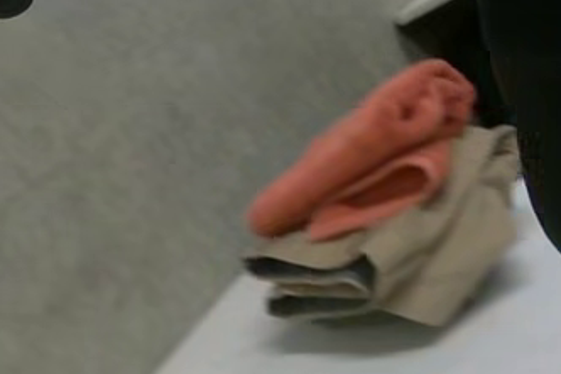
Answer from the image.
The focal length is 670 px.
Operator: Does a 5 cm opening suffice to grasp the orange cloth at pixel (337,185) across its width?
Robot: No
Operator: Measure the orange cloth at pixel (337,185) for me, longest side. (Unit: cm) Digits only.
Robot: 21.7
